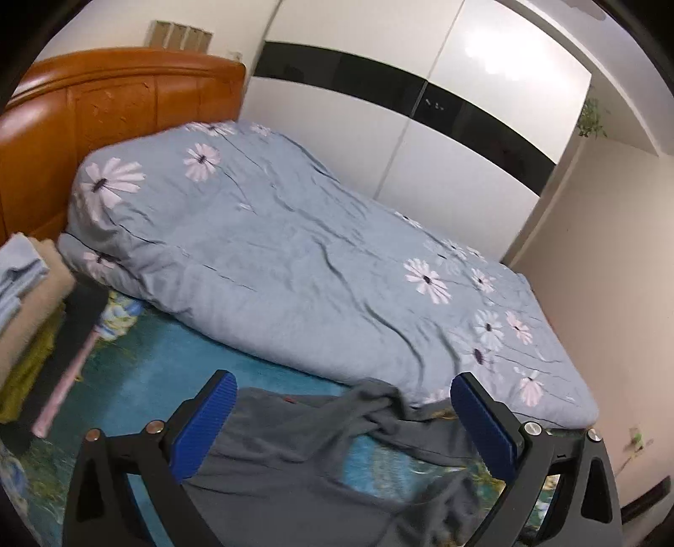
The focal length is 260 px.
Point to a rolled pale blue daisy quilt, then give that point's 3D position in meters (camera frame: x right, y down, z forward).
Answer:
[316,269], at (-0.064, -0.061, 0.730)

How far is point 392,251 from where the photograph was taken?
3.119 ft

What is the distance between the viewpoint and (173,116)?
2.554 feet

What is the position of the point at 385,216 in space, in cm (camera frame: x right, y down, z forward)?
(22.1, -35.9, 119.9)

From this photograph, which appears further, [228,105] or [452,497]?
[228,105]

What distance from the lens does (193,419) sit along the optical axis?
0.071 m

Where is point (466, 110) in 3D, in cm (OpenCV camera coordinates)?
(76.2, -108.5, 112.6)

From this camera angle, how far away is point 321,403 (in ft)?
1.516

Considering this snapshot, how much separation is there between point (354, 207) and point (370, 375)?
0.846 m

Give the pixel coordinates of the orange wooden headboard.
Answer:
[105,110]

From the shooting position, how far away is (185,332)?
1.582 ft

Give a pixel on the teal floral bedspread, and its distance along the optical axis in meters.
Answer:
(169, 358), 0.425 meters

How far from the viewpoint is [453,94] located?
1082mm

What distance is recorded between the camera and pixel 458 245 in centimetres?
126.5

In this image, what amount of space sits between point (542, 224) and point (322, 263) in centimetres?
182.7

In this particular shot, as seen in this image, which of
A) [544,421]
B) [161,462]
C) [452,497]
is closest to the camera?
[161,462]

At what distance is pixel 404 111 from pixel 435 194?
1.862ft

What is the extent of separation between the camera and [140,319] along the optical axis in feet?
1.475

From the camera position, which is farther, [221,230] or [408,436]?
[221,230]

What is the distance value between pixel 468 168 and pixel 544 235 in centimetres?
82.4
